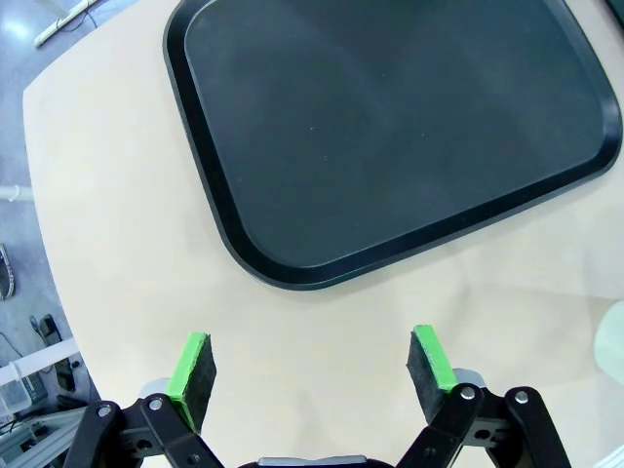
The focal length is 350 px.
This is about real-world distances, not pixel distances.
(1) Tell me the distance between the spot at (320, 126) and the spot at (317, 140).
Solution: 1.1cm.
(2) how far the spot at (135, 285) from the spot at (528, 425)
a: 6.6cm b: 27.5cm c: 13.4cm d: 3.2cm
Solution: b
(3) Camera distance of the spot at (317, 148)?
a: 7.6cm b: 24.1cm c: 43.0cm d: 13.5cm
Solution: b
